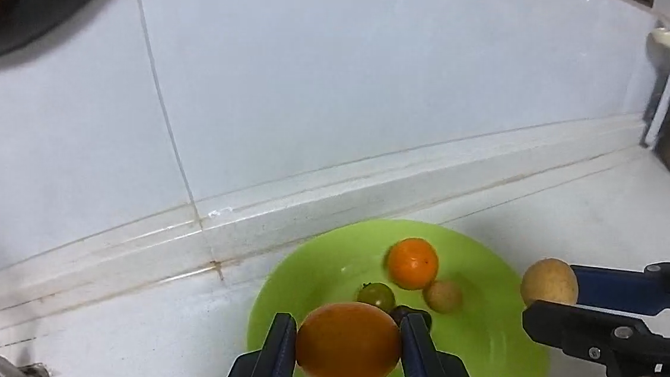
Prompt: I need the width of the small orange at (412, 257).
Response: It measures about 39 mm.

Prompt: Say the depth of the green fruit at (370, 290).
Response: The camera is 259 mm from the green fruit at (370, 290).

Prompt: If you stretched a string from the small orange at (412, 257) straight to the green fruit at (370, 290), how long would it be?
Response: ~40 mm

